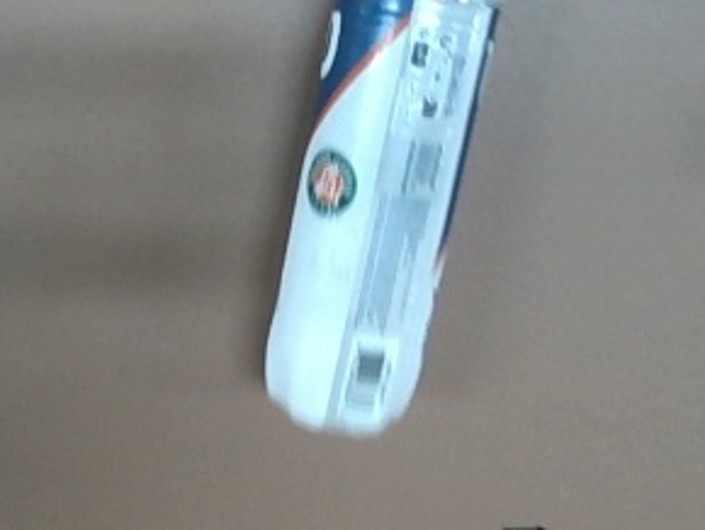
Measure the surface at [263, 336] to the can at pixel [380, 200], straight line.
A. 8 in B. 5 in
B. 5 in
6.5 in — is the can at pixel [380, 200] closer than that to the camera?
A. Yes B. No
B. No
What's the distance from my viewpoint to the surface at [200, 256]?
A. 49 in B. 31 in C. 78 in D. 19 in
D. 19 in
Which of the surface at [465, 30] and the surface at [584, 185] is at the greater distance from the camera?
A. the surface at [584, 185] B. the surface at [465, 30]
A. the surface at [584, 185]
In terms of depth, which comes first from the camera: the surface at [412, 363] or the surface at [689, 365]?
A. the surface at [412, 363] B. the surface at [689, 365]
A. the surface at [412, 363]
